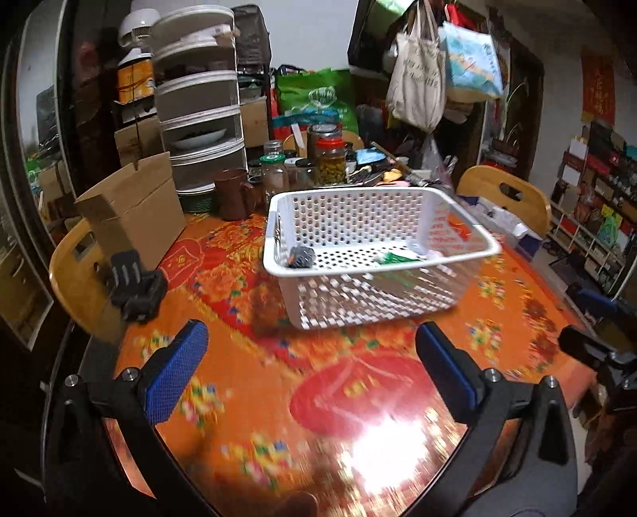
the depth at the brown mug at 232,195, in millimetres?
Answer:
551 millimetres
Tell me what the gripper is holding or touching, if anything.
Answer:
The gripper's jaws are open and it isn't holding anything.
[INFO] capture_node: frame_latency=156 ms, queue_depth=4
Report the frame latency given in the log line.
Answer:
The frame latency is 156 ms.
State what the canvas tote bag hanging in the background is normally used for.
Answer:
Carrying belongings or shopping
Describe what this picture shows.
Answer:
A two-jawed gripper is open over a table with an orange-red floral covering, where a white perforated basket sits in front of jars, a mug, stacked plastic drawers and hanging bags in a cluttered room.
